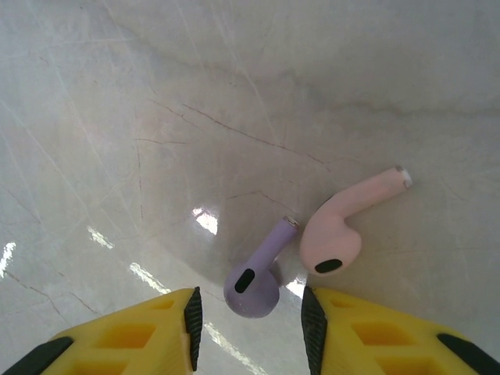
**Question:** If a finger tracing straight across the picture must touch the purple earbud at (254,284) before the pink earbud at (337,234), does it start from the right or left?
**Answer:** Left

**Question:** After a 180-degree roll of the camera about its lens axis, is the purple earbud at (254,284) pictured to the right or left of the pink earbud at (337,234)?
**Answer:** Right

